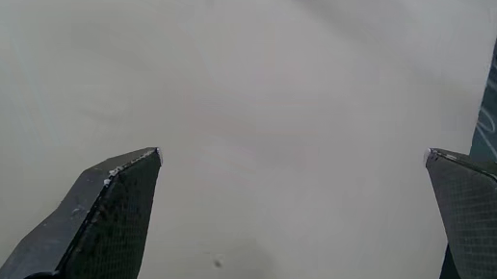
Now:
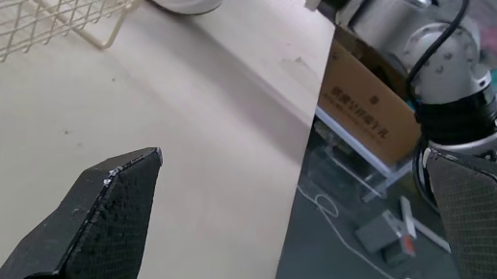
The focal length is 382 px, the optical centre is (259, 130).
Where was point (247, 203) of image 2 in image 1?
[449, 39]
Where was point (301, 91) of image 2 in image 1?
out of view
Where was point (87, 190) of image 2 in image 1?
on the gripper
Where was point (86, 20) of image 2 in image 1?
out of view
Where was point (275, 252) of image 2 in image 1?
[479, 85]
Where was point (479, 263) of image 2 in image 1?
on the gripper
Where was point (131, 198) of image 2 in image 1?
on the gripper
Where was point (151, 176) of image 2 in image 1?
on the gripper
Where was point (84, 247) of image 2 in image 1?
on the gripper
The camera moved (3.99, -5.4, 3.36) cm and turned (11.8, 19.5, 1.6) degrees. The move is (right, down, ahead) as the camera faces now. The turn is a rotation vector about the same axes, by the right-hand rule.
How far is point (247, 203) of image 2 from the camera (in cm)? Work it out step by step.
Match in image 1: (449, 39)
Lens distortion: small
With the camera's turn undone = (449, 39) rotated by (-11.8, -19.5, -1.6) degrees = (301, 122)
Parallax in y = 122 − 203 = -81 px
Pixels from centre = 122 − 130 = -8 px
Depth = (focal length × move down − pixels from centre × move ahead) / parallax = (382 × (-5.4) − (-8) × 3.36) / (-81) = (-2062.8 − (-26.88)) / (-81) = -2035.92 / (-81) = 25.1 cm
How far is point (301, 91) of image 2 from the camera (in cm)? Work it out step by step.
Match in image 1: out of view, so can't triangulate
Estimated depth ≈ 42.4 cm
